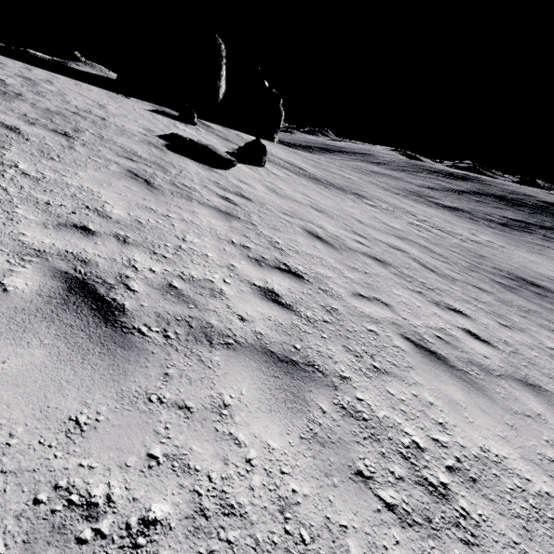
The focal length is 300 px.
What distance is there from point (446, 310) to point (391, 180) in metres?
39.6

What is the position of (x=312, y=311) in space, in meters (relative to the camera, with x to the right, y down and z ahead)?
(0.46, 0.44, 3.89)

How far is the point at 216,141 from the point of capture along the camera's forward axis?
56.7ft

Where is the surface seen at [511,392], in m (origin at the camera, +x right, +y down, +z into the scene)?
(3.19, 1.56, 4.12)

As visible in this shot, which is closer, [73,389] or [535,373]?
[73,389]

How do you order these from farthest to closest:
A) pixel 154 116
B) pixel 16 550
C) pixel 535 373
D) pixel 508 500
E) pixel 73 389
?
pixel 154 116, pixel 535 373, pixel 508 500, pixel 73 389, pixel 16 550

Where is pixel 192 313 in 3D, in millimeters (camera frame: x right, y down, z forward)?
(-815, 343, 2856)

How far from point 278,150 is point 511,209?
31919 millimetres

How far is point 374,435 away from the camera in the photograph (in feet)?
8.03

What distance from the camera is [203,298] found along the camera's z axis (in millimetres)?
3144

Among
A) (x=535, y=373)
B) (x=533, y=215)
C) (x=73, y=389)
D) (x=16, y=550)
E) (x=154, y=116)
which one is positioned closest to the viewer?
(x=16, y=550)

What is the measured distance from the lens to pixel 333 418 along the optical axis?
95.4 inches

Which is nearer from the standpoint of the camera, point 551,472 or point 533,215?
point 551,472

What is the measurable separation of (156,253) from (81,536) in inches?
108

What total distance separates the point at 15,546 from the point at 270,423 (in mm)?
1371

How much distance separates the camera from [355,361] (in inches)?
128

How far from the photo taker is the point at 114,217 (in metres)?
3.93

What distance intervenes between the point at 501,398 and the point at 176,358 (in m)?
4.08

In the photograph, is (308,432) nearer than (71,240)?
Yes

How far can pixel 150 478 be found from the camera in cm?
156

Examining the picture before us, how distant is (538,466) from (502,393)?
3.76 ft

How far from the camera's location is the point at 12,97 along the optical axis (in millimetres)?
7378

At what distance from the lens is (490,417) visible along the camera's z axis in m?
3.40
